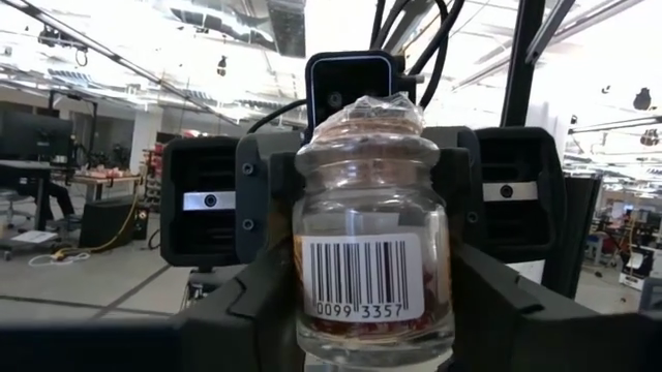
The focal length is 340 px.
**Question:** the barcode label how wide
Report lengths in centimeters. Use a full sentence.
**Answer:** The real-world width of the barcode label is close to 1.9 centimetres.

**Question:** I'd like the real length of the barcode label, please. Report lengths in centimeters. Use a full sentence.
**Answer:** Measured along its longest side, the barcode label is about 2.8 centimetres.

